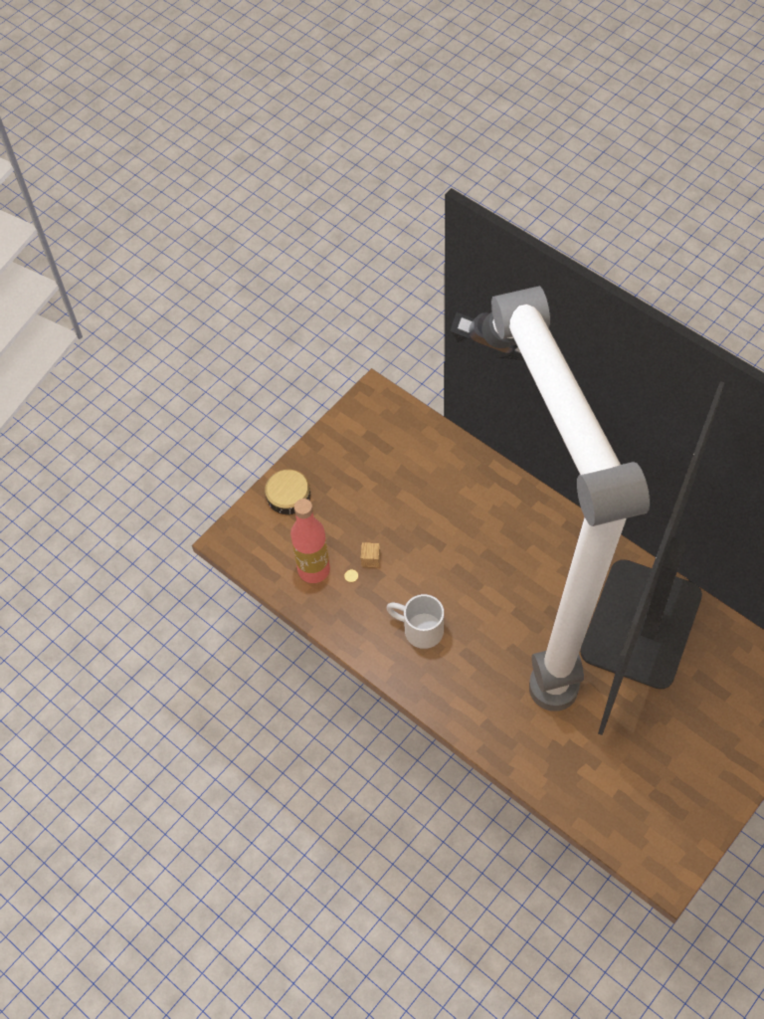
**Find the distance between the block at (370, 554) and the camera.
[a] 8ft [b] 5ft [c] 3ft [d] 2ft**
a

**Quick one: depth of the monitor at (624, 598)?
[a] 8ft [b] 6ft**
a

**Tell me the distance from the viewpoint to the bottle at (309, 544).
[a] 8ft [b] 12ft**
a

